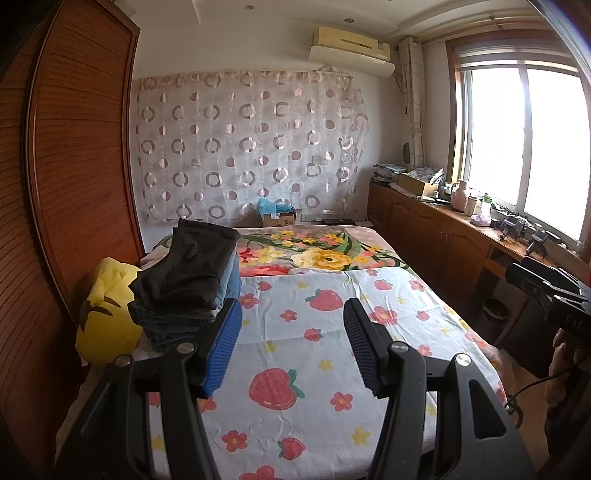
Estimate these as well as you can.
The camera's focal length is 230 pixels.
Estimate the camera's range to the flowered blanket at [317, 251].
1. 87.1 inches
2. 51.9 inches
2.
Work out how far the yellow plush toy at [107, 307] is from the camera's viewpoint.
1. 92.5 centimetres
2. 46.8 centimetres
2.
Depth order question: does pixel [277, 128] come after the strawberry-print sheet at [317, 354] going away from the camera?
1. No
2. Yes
2.
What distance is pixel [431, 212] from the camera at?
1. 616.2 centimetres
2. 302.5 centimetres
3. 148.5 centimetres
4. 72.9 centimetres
3.
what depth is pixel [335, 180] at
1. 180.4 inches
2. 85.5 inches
2.
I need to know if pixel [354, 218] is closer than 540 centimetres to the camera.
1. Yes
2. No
1.
